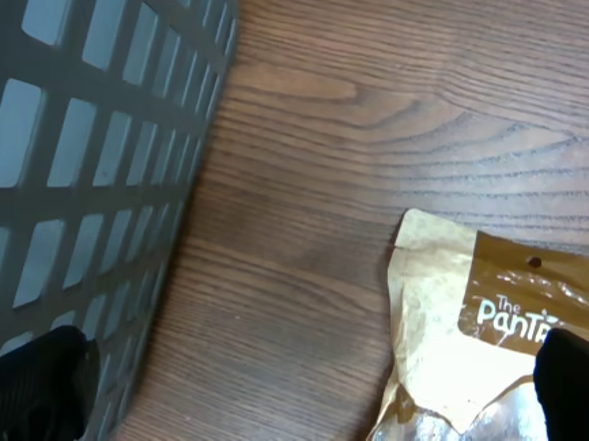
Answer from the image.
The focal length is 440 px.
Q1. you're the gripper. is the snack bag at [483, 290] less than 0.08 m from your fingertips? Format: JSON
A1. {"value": false}

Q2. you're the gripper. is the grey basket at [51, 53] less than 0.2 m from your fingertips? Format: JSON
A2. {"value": true}

